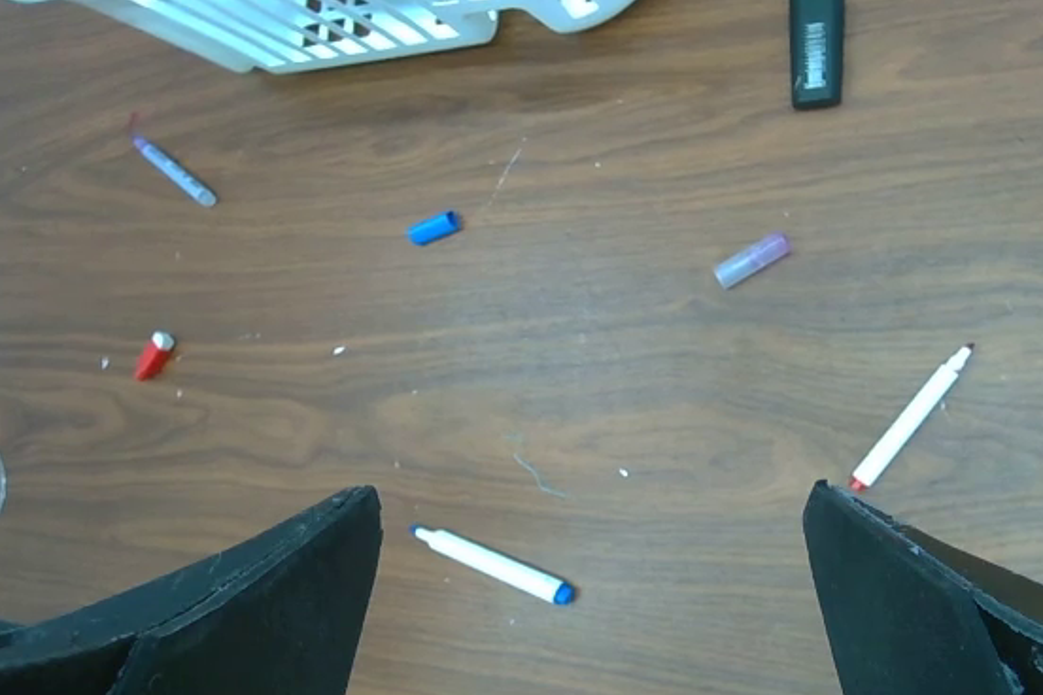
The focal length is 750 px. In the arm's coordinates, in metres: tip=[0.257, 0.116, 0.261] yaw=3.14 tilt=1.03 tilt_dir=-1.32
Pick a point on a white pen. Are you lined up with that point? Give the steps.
White pen: at (454, 546)
Going straight down, the gripper lands at: (786, 494)
Error right in the picture ≈ -0.194 m
Error up in the picture ≈ -0.031 m
Picture right, in the arm's axes = (cos(yaw), sin(yaw)) = (cos(3.14), sin(3.14)) = (-1.000, 0.002)
Picture up, in the arm's axes = (-sin(yaw), cos(yaw)) = (-0.002, -1.000)
Move = error right × picture right + error up × picture up = -0.194 × (-1.000, 0.002) + (-0.031) × (-0.002, -1.000) = (0.194, 0.031) m
Target = tip + move = (0.257, 0.116) + (0.194, 0.031) = (0.451, 0.147) m
Distance to move = √(0.194² + 0.031²) = 0.196 m
Lined up (within 0.02 m)? 0.196 ≥ 0.02, so no
